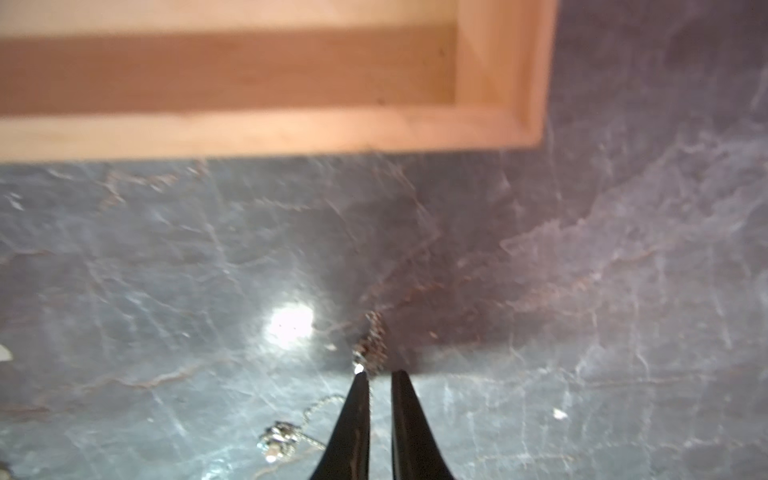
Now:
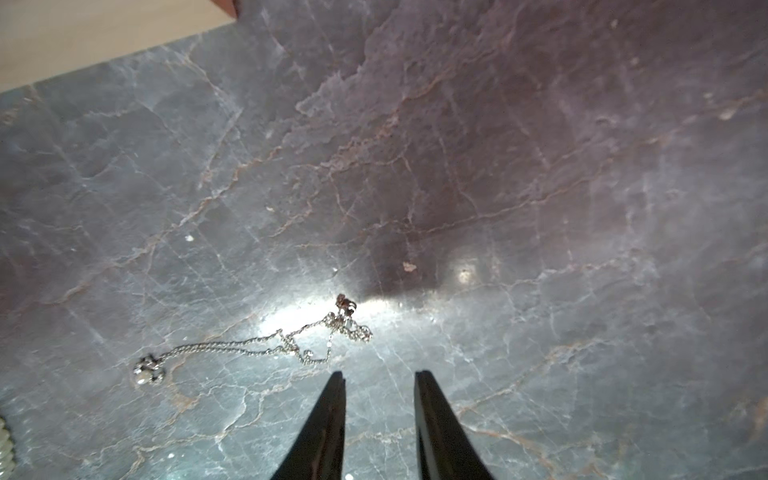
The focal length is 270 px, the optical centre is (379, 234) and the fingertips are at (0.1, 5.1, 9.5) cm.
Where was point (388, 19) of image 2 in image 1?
[626, 182]
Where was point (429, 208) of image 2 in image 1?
[601, 364]
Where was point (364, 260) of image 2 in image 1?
[515, 401]
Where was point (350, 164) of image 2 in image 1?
[536, 308]
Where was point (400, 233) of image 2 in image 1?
[562, 381]
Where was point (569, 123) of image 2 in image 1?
[762, 312]
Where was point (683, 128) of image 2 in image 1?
out of view
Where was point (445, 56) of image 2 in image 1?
[669, 229]
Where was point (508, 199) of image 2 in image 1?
[681, 369]
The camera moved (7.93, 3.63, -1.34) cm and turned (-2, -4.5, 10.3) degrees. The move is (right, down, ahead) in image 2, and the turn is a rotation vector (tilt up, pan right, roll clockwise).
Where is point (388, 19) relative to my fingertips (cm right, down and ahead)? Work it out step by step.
Same point in image 1: (626, 182)
Lens distortion: small
Corrected for the turn = (626, 182) rotated by (2, 4.5, -10.3) degrees = (655, 118)
Shift in x = 655 - 388 = 267 px
Pixels from centre = 655 - 379 = 276 px
Depth = (focal length × move right - pixels from centre × move ahead) / shift = (270 × 7.93 - 276 × (-1.34)) / 267 = (2141.1 - (-369.84)) / 267 = 2510.94 / 267 = 9.4 cm
Right of the camera ≈ 0.3 cm
Down from the camera ≈ -7.0 cm
From the fingertips = (right, down, depth) - fingertips = (0.3, -7.0, 9.4) - (0.1, 5.1, 9.5) = (0.2, -12.1, -0.1) cm
If I closed now, would that point be between the fingertips? no
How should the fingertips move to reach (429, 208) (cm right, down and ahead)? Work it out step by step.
Same point in image 1: (601, 364)
Lens distortion: small
Corrected for the turn = (601, 364) rotated by (2, 4.5, -10.3) degrees = (656, 316)
Shift in x = 656 - 429 = 227 px
Pixels from centre = 656 - 379 = 277 px
Depth = (focal length × move right - pixels from centre × move ahead) / shift = (270 × 7.93 - 277 × (-1.34)) / 227 = (2141.1 - (-371.18)) / 227 = 2512.28 / 227 = 11.1 cm
Right of the camera = (x - centre x) × depth / focal length = (429 - 379) × 11.1 / 270 = 2.1 cm
Down from the camera = (y - centre y) × depth / focal length = (208 - 234) × 11.1 / 270 = -1.1 cm
From the fingertips = (right, down, depth) - fingertips = (2.1, -1.1, 11.1) - (0.1, 5.1, 9.5) = (2.0, -6.2, 1.6) cm
If I closed now, would that point be between the fingertips? no
